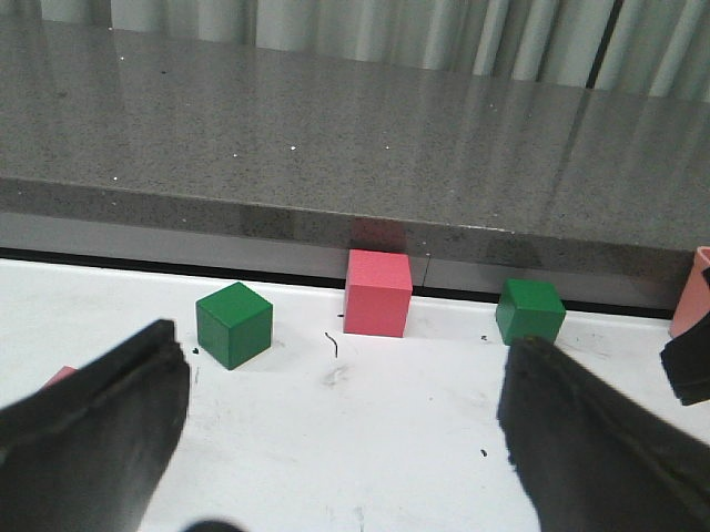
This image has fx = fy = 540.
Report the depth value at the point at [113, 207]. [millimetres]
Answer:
543
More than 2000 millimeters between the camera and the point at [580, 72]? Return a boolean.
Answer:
False
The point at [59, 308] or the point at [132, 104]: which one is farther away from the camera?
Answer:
point at [132, 104]
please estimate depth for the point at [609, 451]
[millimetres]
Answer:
78
